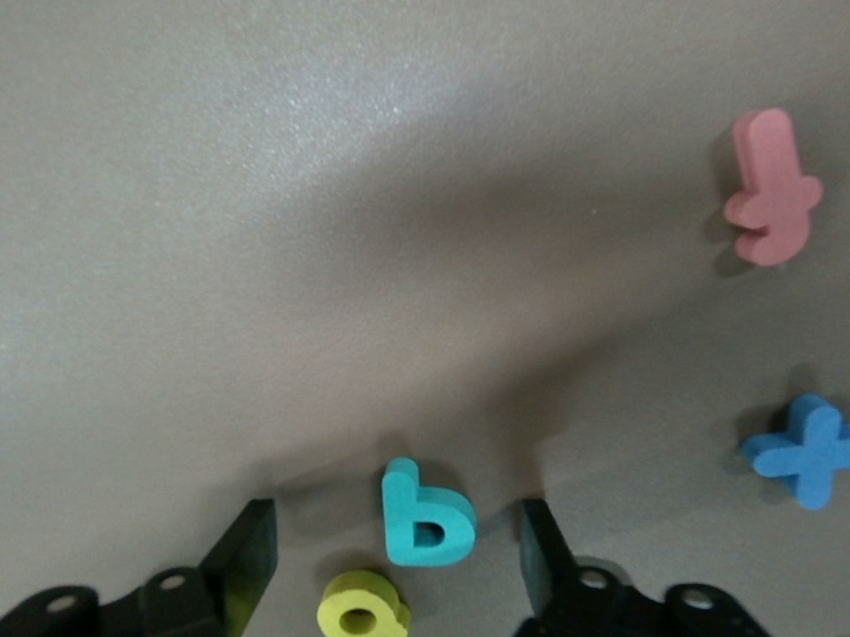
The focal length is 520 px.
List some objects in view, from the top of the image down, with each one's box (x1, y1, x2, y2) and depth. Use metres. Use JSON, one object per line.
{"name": "blue plus sign", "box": [741, 394, 850, 510], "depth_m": 0.132}
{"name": "teal letter b", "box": [382, 458, 475, 567], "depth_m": 0.151}
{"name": "yellow letter", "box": [317, 571, 410, 637], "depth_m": 0.155}

